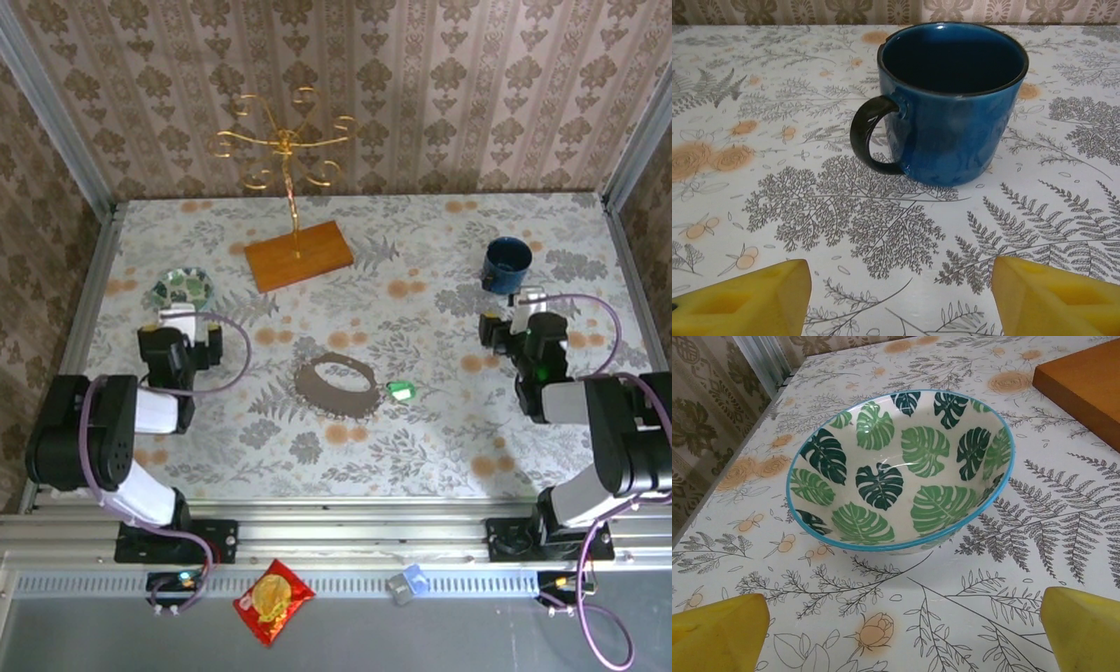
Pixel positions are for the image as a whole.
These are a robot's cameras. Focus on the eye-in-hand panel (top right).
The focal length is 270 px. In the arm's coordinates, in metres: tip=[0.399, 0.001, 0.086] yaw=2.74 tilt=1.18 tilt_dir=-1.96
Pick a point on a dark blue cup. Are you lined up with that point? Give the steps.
Dark blue cup: pixel (952, 98)
Spot straight below the gripper: (904, 323)
Gap right in the image ~ 0.027 m
Gap up in the image ~ 0.080 m
Image right, in the arm's axes = (cos(yaw), sin(yaw)) = (cos(2.74), sin(2.74)) = (-0.920, 0.391)
Image up, in the arm's axes = (-sin(yaw), cos(yaw)) = (-0.391, -0.920)
Move = gap right * image right + gap up * image up = 0.027 * (-0.920, 0.391) + 0.080 * (-0.391, -0.920) = (-0.056, -0.063) m
New position = tip + move = (0.399, 0.001) + (-0.056, -0.063) = (0.343, -0.062) m
Length of the move = sqrt((-0.056)**2 + (-0.063)**2) = 0.084 m
Lined up (within 0.02 m)? 0.084 >= 0.02, so no
